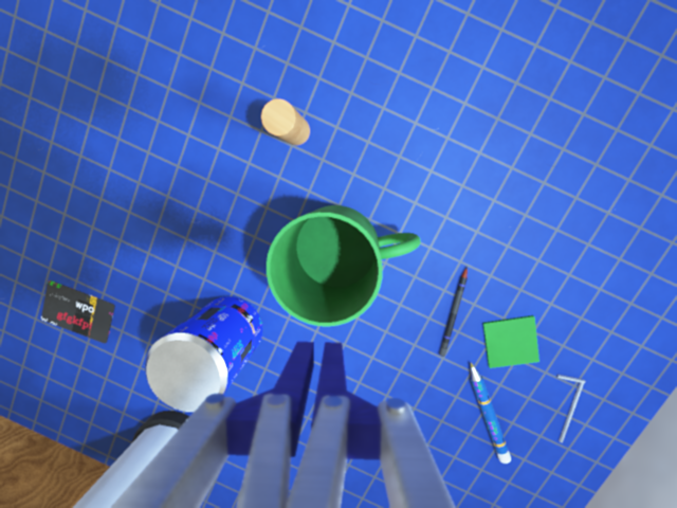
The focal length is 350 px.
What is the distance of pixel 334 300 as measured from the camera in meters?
0.338

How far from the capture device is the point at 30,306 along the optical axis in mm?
425

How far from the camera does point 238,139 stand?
1.199 feet

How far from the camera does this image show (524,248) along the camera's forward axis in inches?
14.21

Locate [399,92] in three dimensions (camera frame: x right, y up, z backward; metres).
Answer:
(0.060, 0.159, -0.343)

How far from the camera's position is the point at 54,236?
40.5 centimetres

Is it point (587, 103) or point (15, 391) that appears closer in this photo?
point (587, 103)

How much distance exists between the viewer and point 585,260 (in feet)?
1.174

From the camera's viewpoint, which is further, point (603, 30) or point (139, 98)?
point (139, 98)

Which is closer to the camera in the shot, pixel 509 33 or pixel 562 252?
pixel 509 33

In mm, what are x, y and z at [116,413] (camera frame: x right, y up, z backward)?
(-281, -202, -443)

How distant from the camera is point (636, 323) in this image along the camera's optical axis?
0.365 m

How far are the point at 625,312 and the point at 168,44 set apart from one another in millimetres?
544

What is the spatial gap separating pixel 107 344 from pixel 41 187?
19.5 cm

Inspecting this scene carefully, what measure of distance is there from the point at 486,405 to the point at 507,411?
34 millimetres

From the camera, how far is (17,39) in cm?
36.6

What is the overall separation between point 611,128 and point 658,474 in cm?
47.4
